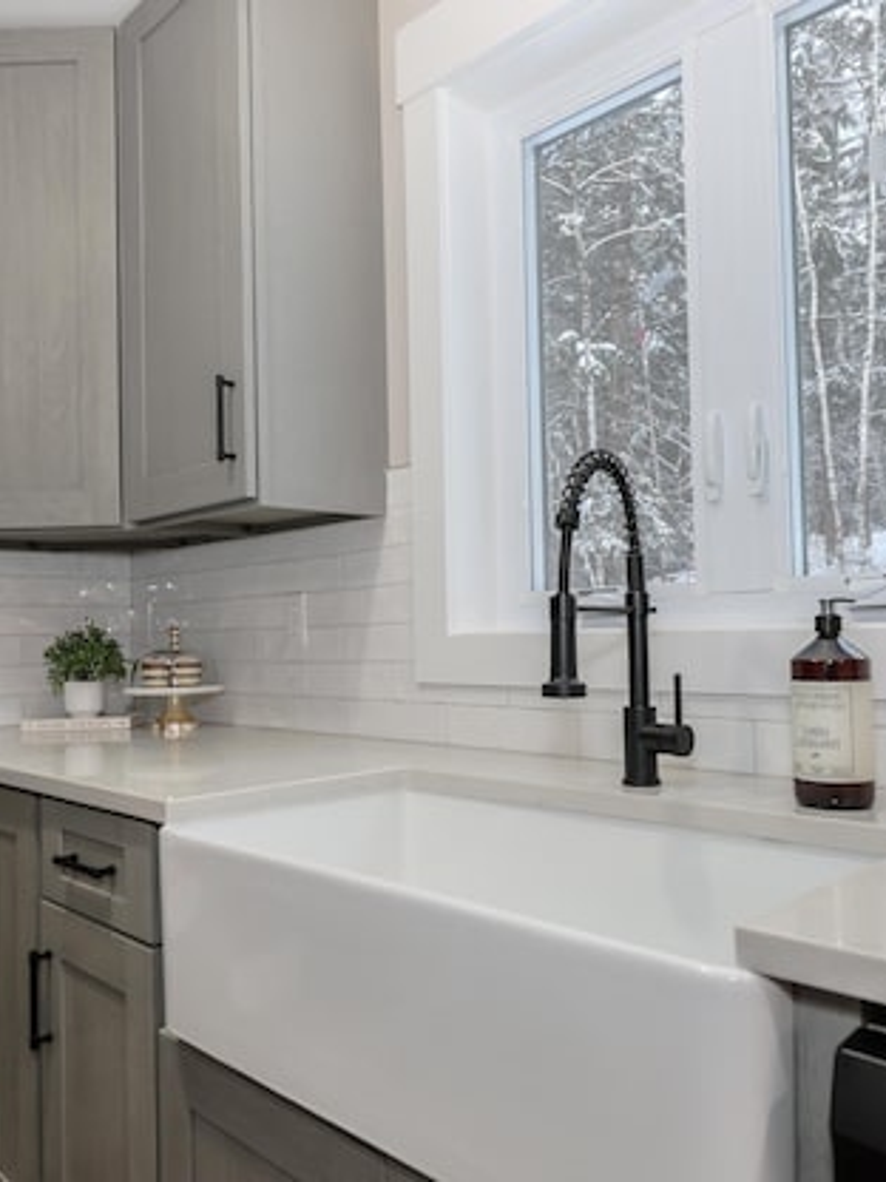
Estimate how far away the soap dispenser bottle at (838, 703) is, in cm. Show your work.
Endpoints: (829, 599), (836, 810)
Physical size ≈ 25.6 cm
Size in pixels = √((836 − 829)² + (810 − 599)²) = 211 px
Focal length ≈ 990 px
Distance from the camera = focal length × physical size ÷ size in pixels = 990 × 25.6 ÷ 211 = 120.1 cm
